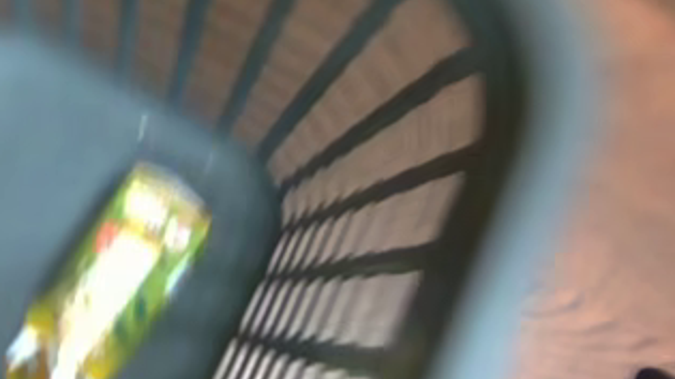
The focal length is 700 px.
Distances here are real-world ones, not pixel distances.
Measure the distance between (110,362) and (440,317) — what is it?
0.233 metres

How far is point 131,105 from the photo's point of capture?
1.375 feet

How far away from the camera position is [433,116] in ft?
0.857

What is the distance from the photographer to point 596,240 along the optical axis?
0.532m

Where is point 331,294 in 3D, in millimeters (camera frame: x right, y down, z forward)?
(-4, 43, 291)

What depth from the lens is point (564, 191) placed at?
0.199m

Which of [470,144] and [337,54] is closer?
[470,144]

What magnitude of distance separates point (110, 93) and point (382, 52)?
214 millimetres

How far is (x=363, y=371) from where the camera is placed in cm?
22.5

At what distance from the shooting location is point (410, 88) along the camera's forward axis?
0.884 feet

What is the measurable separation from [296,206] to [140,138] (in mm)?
110

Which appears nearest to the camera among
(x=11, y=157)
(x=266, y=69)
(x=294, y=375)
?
(x=294, y=375)

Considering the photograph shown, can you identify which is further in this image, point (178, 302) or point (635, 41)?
point (635, 41)

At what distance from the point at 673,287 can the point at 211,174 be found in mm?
350

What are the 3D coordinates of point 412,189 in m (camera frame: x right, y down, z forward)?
(0.027, 0.000, 0.266)

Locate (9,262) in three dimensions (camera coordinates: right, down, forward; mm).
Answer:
(-191, 43, 386)

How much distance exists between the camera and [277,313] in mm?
345

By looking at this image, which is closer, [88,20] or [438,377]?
[438,377]

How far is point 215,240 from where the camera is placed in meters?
0.419

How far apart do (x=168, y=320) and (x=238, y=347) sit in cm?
5.3

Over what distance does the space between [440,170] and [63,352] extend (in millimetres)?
225

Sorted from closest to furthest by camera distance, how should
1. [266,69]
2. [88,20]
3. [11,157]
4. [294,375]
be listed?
1. [294,375]
2. [266,69]
3. [88,20]
4. [11,157]

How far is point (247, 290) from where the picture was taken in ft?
1.351
